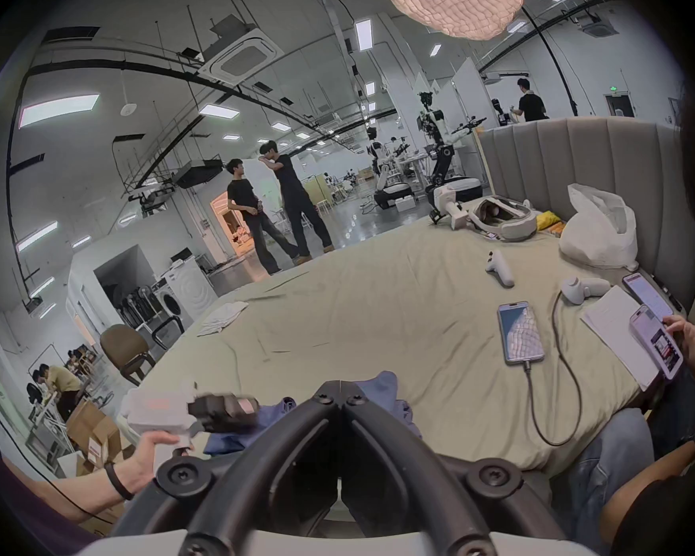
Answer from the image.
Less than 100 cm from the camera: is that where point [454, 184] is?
No
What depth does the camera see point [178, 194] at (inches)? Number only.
241.5
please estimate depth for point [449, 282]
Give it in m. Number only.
0.574
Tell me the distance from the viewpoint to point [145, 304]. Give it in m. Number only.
5.072
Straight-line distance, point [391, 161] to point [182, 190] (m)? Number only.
7.110
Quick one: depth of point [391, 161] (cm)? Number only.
372.1
